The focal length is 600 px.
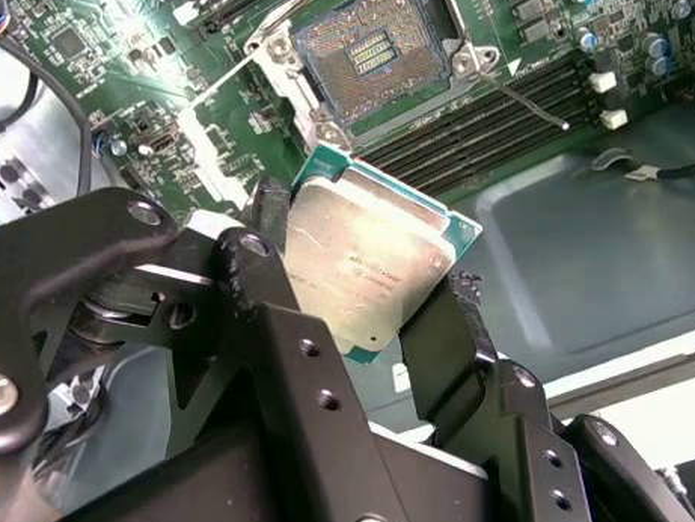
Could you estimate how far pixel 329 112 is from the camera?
29.5 centimetres

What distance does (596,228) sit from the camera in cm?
26.4

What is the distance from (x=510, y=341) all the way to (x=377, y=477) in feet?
0.57

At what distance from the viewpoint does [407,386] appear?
0.24 metres

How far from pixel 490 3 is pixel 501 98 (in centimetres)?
4.4

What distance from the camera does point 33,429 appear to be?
0.06m

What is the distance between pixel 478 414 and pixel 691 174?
19.9 centimetres

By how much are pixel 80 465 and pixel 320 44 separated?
0.817 ft

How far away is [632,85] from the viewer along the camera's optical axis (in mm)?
293

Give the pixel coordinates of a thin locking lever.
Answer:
(523, 98)

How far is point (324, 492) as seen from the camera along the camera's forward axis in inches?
2.58

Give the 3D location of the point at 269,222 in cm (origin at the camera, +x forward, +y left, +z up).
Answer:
(12.8, 1.7, 0.8)

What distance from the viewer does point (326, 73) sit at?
0.28m

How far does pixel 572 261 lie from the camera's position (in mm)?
255

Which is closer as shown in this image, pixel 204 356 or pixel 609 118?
pixel 204 356

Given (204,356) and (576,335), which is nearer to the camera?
(204,356)

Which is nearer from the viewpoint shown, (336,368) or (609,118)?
(336,368)

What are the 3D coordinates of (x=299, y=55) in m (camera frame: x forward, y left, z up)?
(0.278, 0.022, 0.095)
